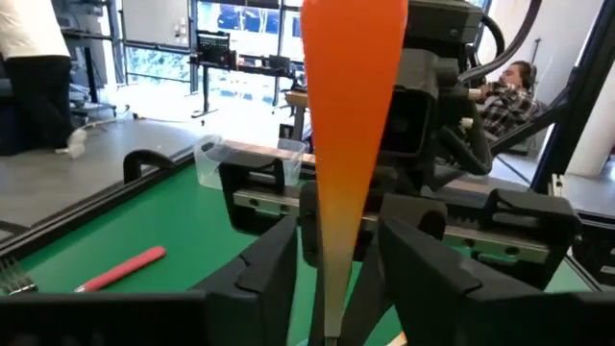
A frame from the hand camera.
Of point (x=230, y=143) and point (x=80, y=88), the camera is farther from point (x=80, y=88).
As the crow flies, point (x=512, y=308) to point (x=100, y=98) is five hundred twenty-one centimetres.
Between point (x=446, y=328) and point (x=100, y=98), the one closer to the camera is point (x=446, y=328).
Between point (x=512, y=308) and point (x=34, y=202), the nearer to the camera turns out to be point (x=512, y=308).
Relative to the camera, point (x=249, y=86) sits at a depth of four hundred twenty-seven centimetres.
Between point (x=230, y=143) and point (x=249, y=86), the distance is three hundred seventy-eight centimetres.
